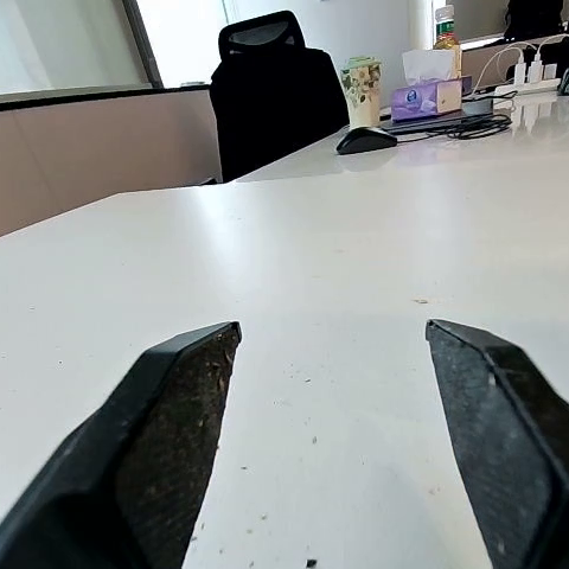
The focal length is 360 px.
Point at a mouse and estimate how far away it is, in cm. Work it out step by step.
Position in the image: (365, 140)
Edges: (339, 142), (393, 135)
Apparent size = sqrt((393 - 339)**2 + (142 - 135)**2) = 54 px
Physical size ~ 9.0 cm
Depth = focal length * physical size / apparent size = 360 * 9.0 / 54 = 60.0 cm
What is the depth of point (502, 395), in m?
0.062
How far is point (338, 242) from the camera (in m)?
0.268
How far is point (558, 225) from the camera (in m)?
0.227
